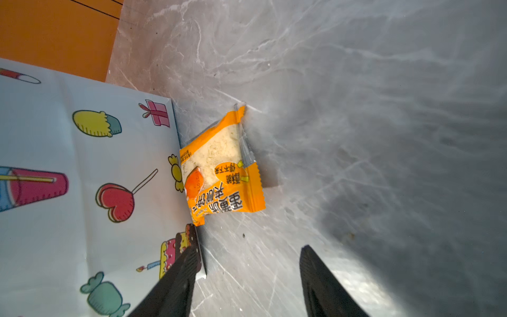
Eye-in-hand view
* **forward gap from the fingertips along the tool axis to the orange-yellow packet:** 65 mm
* **the orange-yellow packet lateral side vs the fingertips:** left
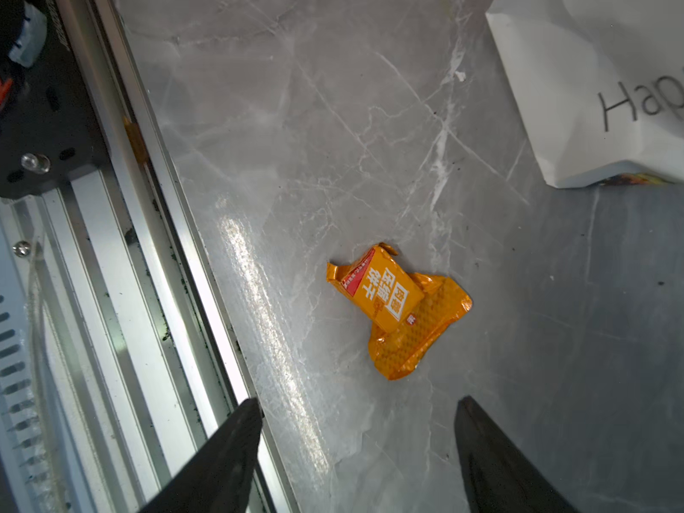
* **forward gap from the fingertips along the tool axis to the bag located at (644,82):** 81 mm
* **the small orange packet lateral side vs the fingertips:** right
